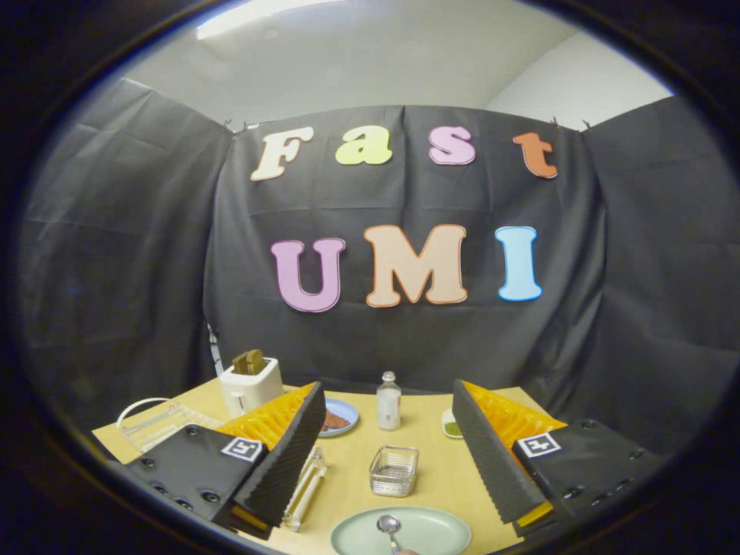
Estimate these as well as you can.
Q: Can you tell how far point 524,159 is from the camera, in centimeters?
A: 84.8cm
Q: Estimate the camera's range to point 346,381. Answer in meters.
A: 0.883m
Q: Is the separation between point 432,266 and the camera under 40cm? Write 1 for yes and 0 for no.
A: 0
